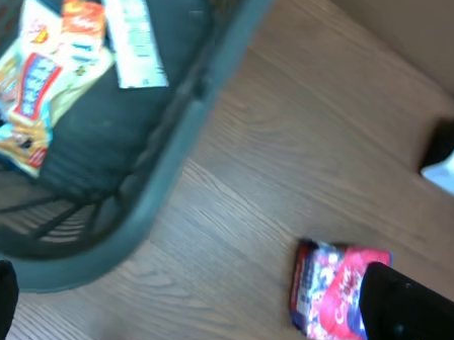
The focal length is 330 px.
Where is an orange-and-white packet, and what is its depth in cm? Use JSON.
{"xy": [82, 12], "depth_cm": 41.1}
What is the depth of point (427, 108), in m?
0.577
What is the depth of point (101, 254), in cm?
19.2
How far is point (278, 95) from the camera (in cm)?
53.4
